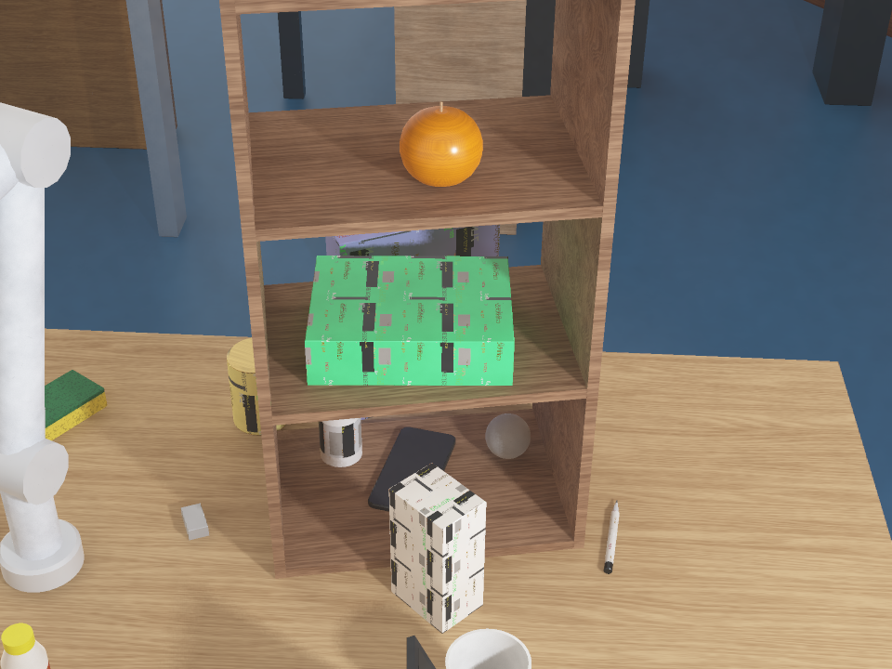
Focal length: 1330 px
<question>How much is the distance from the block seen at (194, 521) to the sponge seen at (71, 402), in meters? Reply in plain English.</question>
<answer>Taking depth into account, the block seen at (194, 521) and the sponge seen at (71, 402) are 0.28 m apart.</answer>
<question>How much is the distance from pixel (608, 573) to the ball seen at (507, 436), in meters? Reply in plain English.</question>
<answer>Taking depth into account, pixel (608, 573) and the ball seen at (507, 436) are 0.22 m apart.</answer>
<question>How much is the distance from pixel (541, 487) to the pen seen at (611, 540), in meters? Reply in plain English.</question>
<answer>Taking depth into account, pixel (541, 487) and the pen seen at (611, 540) are 0.12 m apart.</answer>
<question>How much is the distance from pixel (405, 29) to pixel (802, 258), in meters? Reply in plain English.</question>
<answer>Taking depth into account, pixel (405, 29) and pixel (802, 258) are 1.17 m apart.</answer>
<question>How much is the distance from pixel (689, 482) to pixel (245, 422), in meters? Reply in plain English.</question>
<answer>Taking depth into account, pixel (689, 482) and pixel (245, 422) are 0.57 m apart.</answer>
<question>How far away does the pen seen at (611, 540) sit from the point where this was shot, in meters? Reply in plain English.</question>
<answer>From where the picture was taken, the pen seen at (611, 540) is about 1.56 m away.</answer>
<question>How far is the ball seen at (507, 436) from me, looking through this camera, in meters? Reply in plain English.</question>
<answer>The distance from the camera to the ball seen at (507, 436) is 1.64 m.</answer>
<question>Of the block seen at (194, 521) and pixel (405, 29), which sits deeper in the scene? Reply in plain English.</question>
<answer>Between the block seen at (194, 521) and pixel (405, 29), the object deeper in the scene is pixel (405, 29).</answer>
